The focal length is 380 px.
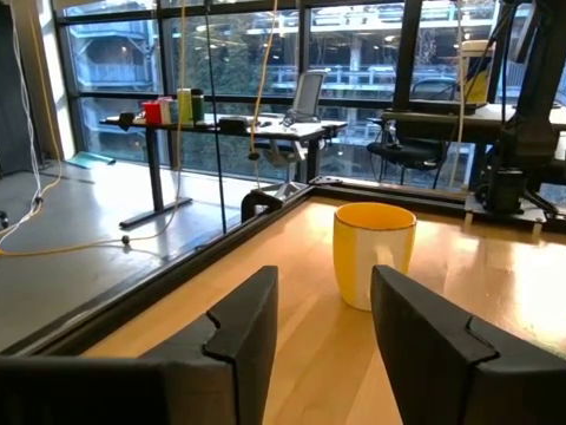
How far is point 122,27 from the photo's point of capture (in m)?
3.799

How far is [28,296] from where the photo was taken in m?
1.980

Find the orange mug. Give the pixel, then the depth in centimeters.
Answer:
(374, 255), 37.9 centimeters

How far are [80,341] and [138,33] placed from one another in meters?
4.067

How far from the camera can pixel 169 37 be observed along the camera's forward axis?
3614 mm

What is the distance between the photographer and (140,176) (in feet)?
13.705

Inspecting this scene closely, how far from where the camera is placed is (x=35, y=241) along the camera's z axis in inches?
103.26

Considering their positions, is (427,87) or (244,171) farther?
(244,171)

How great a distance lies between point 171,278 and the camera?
0.461m

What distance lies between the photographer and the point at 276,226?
2.155 ft

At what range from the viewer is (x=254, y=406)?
0.073 m

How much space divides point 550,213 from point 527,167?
0.344 feet

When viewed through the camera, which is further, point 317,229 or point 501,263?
point 317,229

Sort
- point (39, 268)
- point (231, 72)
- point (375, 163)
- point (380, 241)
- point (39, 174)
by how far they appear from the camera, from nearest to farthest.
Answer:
point (380, 241) < point (39, 268) < point (375, 163) < point (231, 72) < point (39, 174)

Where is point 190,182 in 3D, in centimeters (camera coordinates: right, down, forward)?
(-91.5, -29.6, 377.3)

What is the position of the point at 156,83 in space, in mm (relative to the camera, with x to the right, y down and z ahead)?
(-1276, -1298, 3833)

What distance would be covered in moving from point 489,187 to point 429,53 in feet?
7.880

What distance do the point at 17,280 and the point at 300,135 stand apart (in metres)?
1.796
